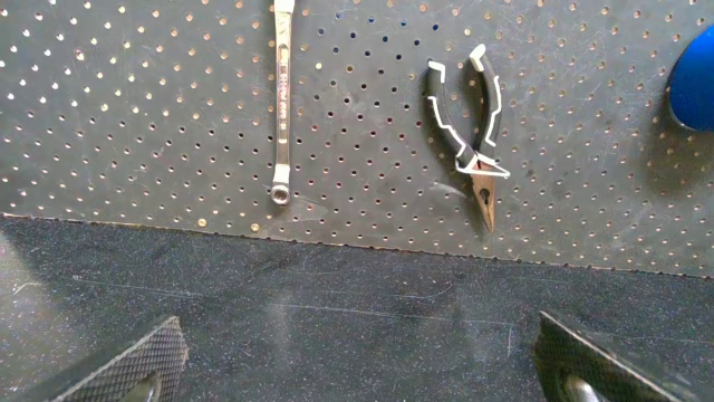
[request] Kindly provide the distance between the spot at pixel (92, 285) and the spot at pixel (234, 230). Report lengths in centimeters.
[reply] 12.3 cm.
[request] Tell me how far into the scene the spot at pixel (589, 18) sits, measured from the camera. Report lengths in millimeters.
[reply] 279 mm.
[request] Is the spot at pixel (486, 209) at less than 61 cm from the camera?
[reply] Yes.
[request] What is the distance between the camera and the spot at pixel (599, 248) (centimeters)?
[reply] 36.8 cm.
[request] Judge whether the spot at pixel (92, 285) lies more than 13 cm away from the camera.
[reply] Yes.
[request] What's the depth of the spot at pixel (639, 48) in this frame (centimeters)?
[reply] 28.8 cm.
